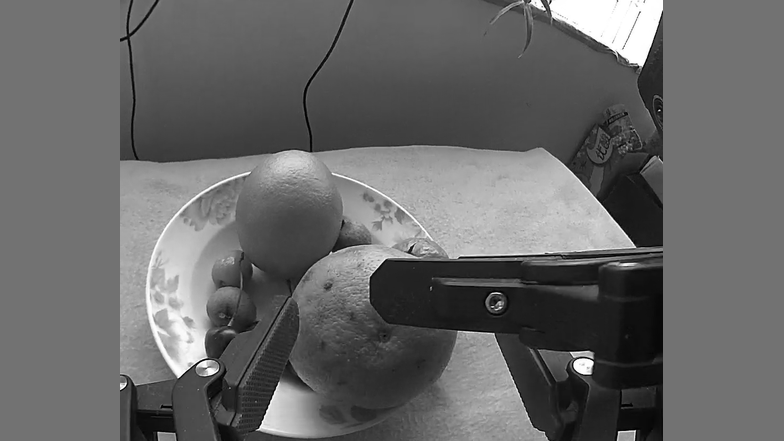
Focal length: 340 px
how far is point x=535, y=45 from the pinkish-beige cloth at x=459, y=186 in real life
Around 14 inches.
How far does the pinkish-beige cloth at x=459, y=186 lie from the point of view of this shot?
Around 13 inches.
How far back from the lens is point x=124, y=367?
Around 5 inches.
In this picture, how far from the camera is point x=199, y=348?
Around 6 inches.
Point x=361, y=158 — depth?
Around 13 inches.
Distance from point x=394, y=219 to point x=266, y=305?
Around 4 inches.
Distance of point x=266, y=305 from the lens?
Around 7 inches.
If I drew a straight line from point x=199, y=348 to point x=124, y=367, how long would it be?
Around 2 inches.
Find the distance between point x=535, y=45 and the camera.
Around 19 inches.
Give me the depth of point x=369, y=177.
Around 12 inches.
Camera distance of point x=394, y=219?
Around 9 inches.
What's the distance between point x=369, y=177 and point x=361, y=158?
Around 1 inch.
